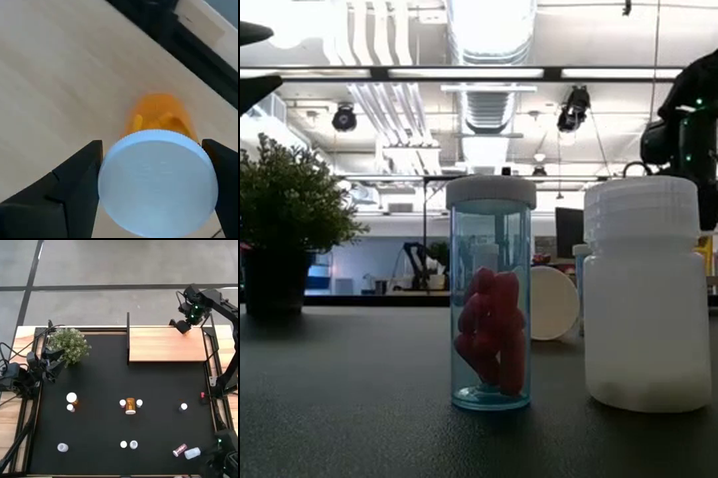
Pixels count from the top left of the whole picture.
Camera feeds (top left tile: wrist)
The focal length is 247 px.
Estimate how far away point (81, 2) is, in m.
0.140
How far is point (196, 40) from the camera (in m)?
0.172
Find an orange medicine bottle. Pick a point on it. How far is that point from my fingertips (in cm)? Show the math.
Where the fingertips would meet: pixel (159, 153), depth ≈ 10.9 cm
Orange medicine bottle: pixel (158, 117), depth ≈ 14.8 cm
Ahead = object depth - fingertip depth = 14.8 - 10.9 = 3.9 cm
Right of the fingertips ≈ 0.3 cm
Down from the fingertips ≈ -1.5 cm
Total distance = √(ahead² + right² + down²) = √(3.9² + 0.3² + (-1.5)²) = 4.2 cm
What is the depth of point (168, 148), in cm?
8.3
